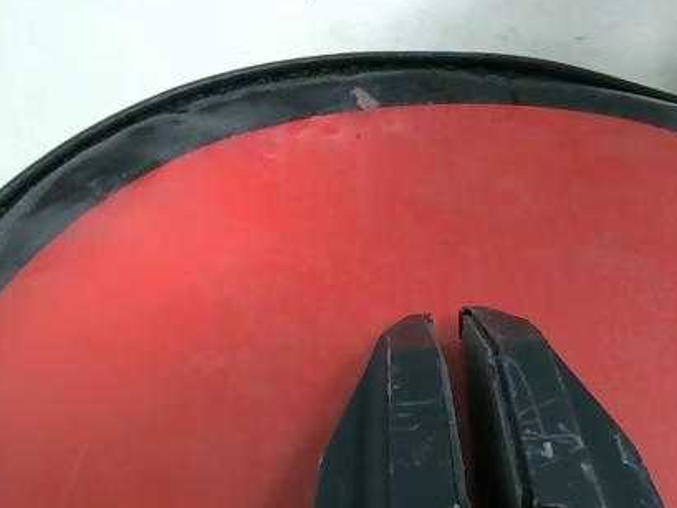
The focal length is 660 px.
the point at (x=159, y=201) camera range: 13 centimetres
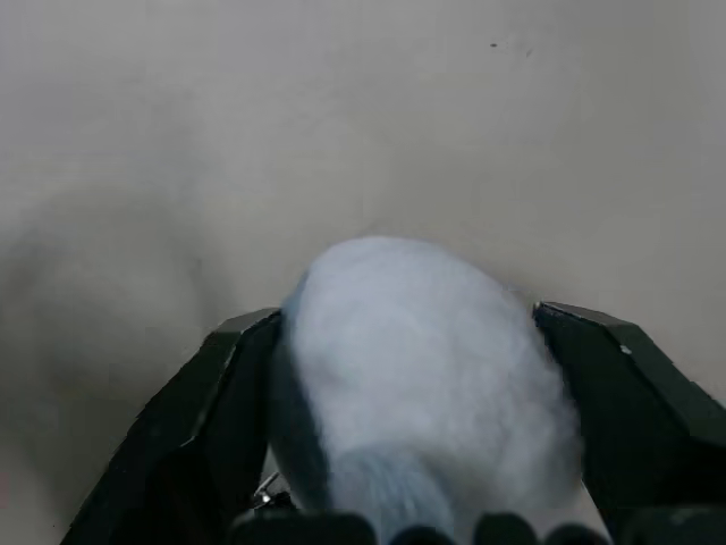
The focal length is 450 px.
the point at (x=530, y=404) camera range: 8 centimetres
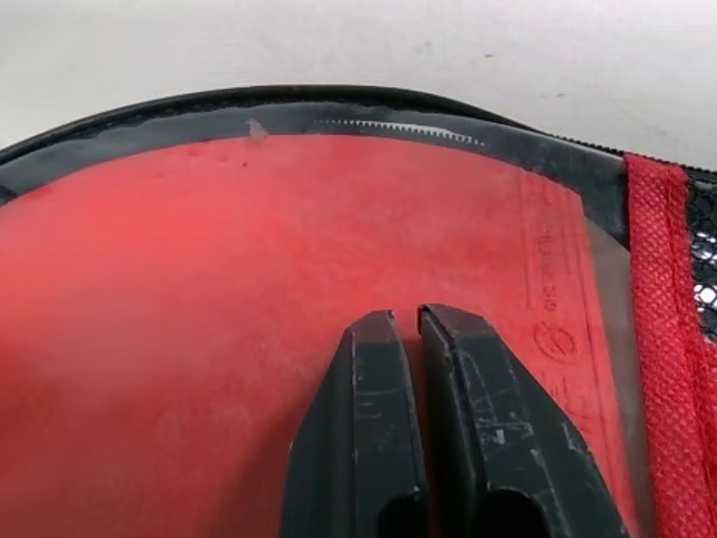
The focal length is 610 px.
the point at (x=153, y=411) camera range: 10 centimetres
